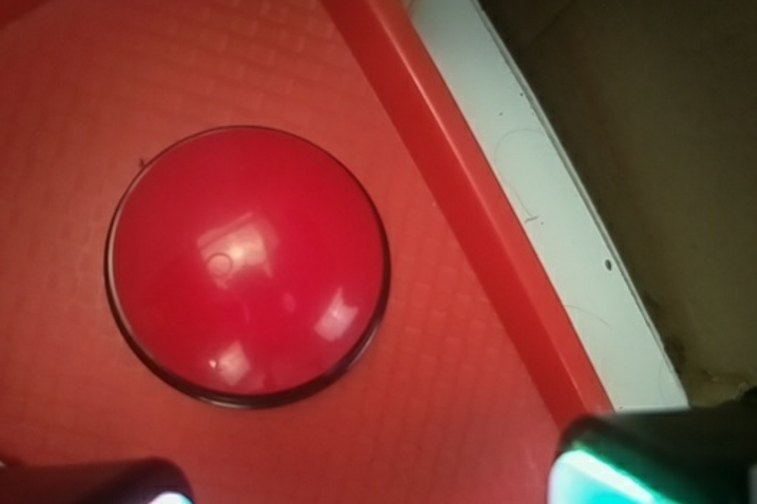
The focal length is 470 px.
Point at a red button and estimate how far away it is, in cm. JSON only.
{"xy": [249, 269], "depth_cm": 11.9}
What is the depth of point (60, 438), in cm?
14.3
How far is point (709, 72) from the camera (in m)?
0.140
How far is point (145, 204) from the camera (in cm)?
11.5
